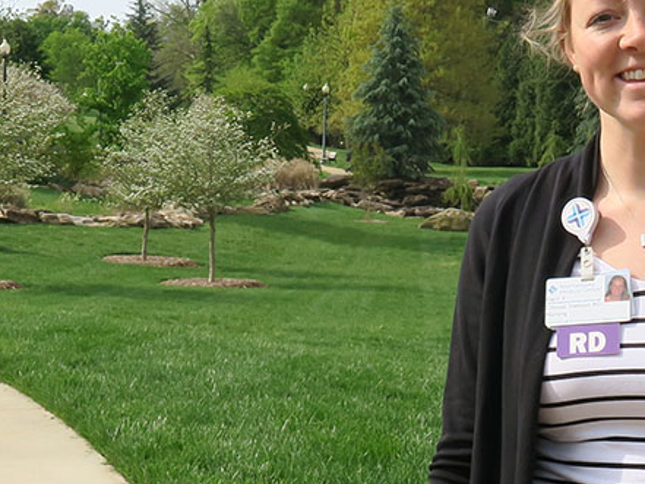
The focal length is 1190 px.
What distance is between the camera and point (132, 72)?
50800 mm

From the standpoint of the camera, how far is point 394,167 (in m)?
43.3

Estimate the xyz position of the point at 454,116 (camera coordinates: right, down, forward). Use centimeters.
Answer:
(561, -539, 5125)

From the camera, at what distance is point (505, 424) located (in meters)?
1.99

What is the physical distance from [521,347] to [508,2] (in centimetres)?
6731

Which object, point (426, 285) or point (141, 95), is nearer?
point (426, 285)

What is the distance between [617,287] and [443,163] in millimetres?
57085

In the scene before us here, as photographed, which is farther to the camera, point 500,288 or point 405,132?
point 405,132

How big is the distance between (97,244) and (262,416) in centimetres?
2029

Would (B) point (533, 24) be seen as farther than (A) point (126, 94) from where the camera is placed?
No

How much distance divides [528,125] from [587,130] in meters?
13.9

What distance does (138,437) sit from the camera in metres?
5.80

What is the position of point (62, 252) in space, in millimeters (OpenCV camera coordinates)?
(-5448, 213, 24697)

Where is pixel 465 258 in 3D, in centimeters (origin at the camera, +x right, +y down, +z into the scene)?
(26, 3, 218)

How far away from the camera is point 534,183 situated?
85.6 inches

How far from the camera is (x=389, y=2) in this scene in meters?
49.2

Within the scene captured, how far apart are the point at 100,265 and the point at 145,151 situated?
108 inches

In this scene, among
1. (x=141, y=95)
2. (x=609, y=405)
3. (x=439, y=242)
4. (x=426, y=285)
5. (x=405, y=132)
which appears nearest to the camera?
(x=609, y=405)

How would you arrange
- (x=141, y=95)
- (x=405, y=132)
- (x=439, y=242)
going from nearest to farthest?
(x=439, y=242) → (x=405, y=132) → (x=141, y=95)

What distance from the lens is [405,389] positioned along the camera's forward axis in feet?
24.4

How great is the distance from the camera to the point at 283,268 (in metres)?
24.8

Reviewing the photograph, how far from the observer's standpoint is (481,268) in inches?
83.1

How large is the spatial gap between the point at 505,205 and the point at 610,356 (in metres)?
0.42
